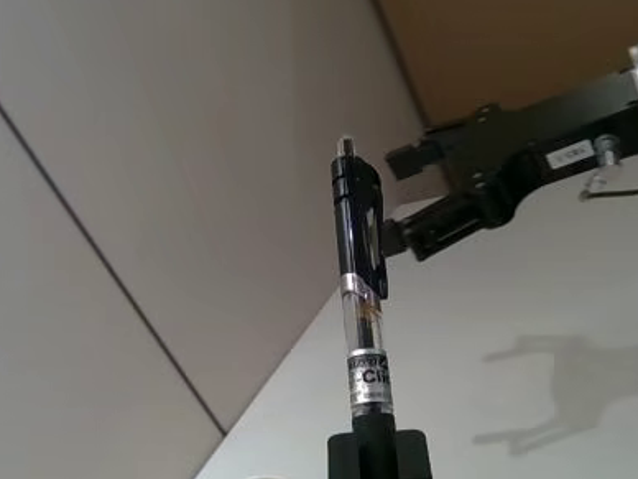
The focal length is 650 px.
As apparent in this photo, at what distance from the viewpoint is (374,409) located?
16.1 cm

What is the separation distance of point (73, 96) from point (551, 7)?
1.812ft

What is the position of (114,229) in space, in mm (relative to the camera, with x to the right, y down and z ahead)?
(-169, -8, 545)

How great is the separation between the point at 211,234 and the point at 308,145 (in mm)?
191

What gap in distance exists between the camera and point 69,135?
0.525 meters

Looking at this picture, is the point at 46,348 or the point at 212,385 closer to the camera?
the point at 46,348

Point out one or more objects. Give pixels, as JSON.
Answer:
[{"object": "pen", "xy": [360, 292]}]

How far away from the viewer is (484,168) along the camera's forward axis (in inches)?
12.62

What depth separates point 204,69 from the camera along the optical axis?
64.7 cm

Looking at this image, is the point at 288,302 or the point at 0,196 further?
the point at 288,302

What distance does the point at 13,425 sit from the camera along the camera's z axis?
46.2 cm

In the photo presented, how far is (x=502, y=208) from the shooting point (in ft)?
1.032

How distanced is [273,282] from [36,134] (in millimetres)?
279

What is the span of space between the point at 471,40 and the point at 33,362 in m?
0.646

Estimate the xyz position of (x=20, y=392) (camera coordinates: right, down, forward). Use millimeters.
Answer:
(-211, 109, 468)

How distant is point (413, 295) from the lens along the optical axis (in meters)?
0.681

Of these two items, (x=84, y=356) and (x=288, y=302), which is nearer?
(x=84, y=356)

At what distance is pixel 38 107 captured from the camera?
50.7 cm
